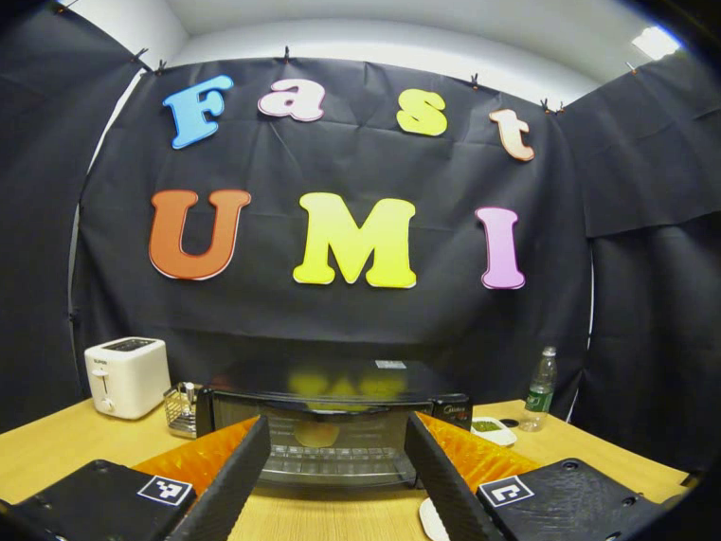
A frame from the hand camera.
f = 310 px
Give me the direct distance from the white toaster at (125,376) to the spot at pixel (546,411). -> The vector from the white toaster at (125,376) to the spot at pixel (546,411) has a length of 83.5 cm.
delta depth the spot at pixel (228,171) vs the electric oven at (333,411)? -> Taking the electric oven at (333,411) as the reference, the spot at pixel (228,171) is farther away by 50.0 cm.
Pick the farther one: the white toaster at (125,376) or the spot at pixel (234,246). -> Out of the white toaster at (125,376) and the spot at pixel (234,246), the one further from the camera is the spot at pixel (234,246).
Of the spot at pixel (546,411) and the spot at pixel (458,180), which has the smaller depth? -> Weighing the spot at pixel (546,411) against the spot at pixel (458,180) for camera distance, the nearer is the spot at pixel (546,411).
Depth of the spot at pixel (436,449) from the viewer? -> From where the picture was taken, the spot at pixel (436,449) is about 10.0 cm away.
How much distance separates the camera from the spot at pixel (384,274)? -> The distance from the camera to the spot at pixel (384,274) comes out to 83.2 cm.
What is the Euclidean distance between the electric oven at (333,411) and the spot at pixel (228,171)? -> The Euclidean distance from the electric oven at (333,411) to the spot at pixel (228,171) measures 79.6 cm.
